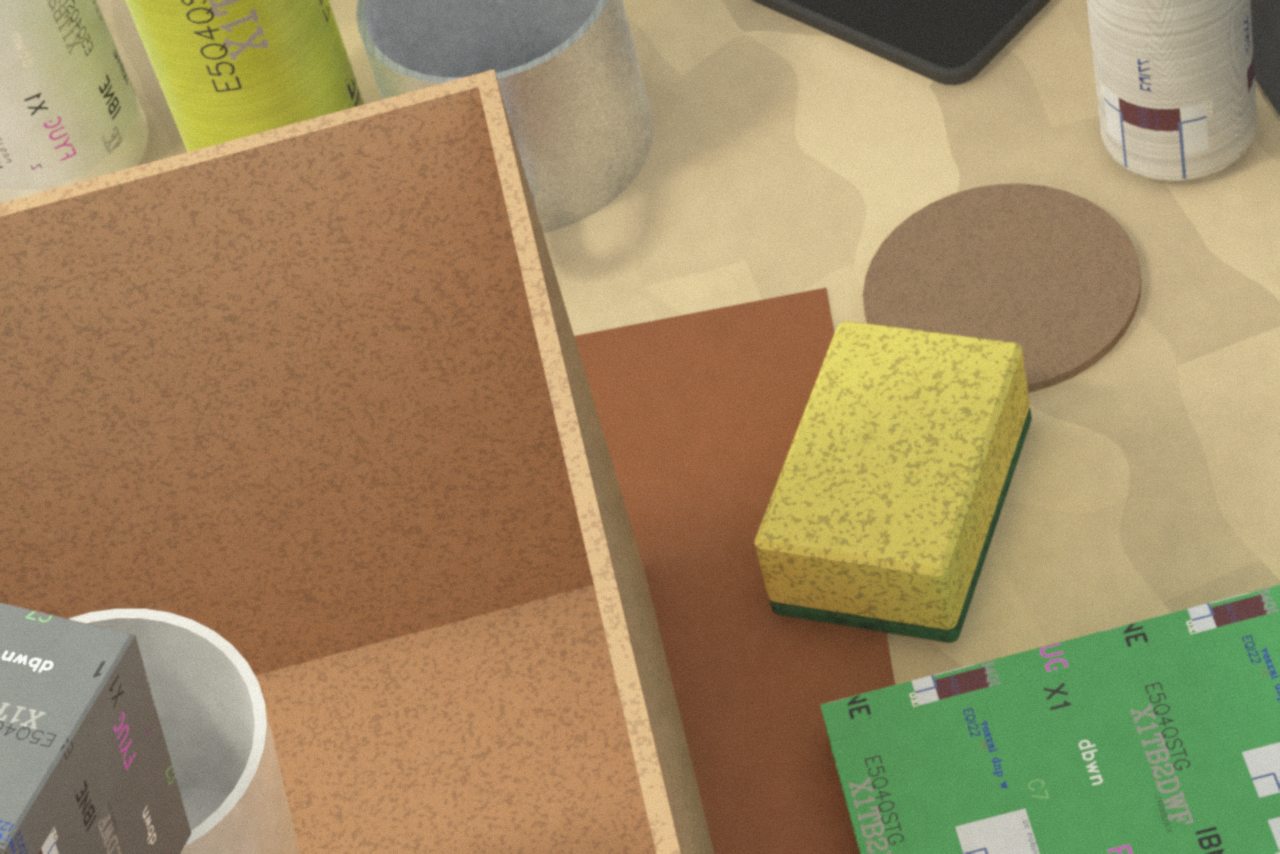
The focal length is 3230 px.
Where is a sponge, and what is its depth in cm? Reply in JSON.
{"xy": [895, 481], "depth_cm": 98.9}
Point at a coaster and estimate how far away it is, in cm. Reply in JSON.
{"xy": [1011, 276], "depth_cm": 108.0}
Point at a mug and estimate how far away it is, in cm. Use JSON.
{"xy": [547, 99], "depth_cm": 109.7}
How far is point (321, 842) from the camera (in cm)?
98.4
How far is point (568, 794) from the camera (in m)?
0.978
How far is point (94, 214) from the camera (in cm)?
87.4
